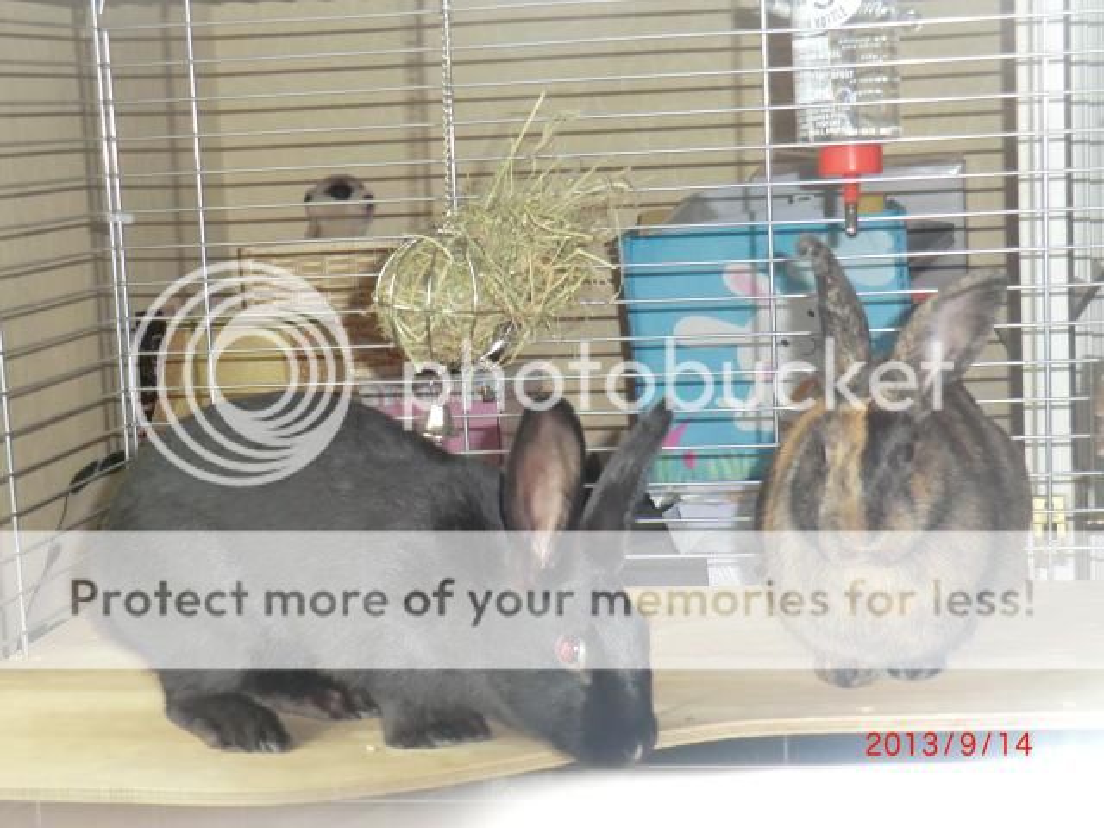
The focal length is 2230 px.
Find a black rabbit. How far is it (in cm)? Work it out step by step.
Pixel: (423, 499)
Edge pixels: (107, 525), (640, 618)
Size in the image = sqrt((640 - 107)^2 + (618 - 525)^2) = 541 px
Actual size ≈ 37.8 cm
Depth = focal length * actual size / size in the image = 2230 * 37.8 / 541 = 155.8 cm
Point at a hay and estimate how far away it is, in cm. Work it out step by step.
Pixel: (499, 261)
Edge pixels: (399, 347), (623, 178)
Size in the image = sqrt((623 - 399)^2 + (347 - 178)^2) = 281 px
Actual size ≈ 22.2 cm
Depth = focal length * actual size / size in the image = 2230 * 22.2 / 281 = 176.2 cm
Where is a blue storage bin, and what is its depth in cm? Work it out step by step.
Pixel: (735, 330)
Edge pixels: (652, 471), (894, 213)
Size in the image = sqrt((894 - 652)^2 + (471 - 213)^2) = 354 px
Actual size ≈ 35.2 cm
Depth = focal length * actual size / size in the image = 2230 * 35.2 / 354 = 221.7 cm
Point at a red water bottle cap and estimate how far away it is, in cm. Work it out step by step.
Pixel: (851, 169)
Edge pixels: (849, 235), (851, 144)
Size in the image = sqrt((851 - 849)^2 + (235 - 144)^2) = 91 px
Actual size ≈ 7.3 cm
Depth = focal length * actual size / size in the image = 2230 * 7.3 / 91 = 178.9 cm
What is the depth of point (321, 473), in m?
1.615
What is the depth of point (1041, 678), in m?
1.595
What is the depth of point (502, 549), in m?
1.547
